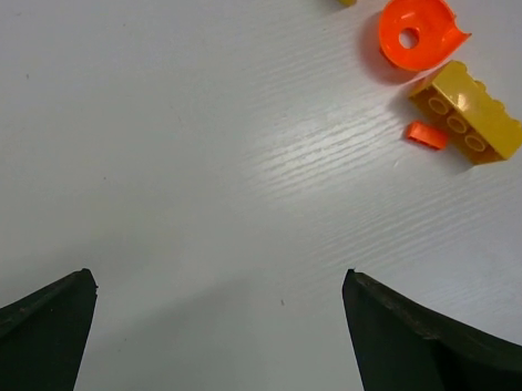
Q1. What's the overall length of the yellow brick, in cm?
A1. At its longest, the yellow brick measures roughly 6.5 centimetres.

Q2. Report the depth value at the yellow brick. Report lengths in cm.
A2. Looking through the camera, the yellow brick is about 24.5 centimetres away.

Q3. How far is the yellow brick located at (467,109) from the small orange chip located at (427,133), in cm?
A3. Going straight from the yellow brick to the small orange chip covers 2.8 centimetres.

Q4. how far away is the small orange chip from the camera in this shot
Report lengths in cm.
A4. Judging by eye, the small orange chip is 26.7 centimetres from the camera.

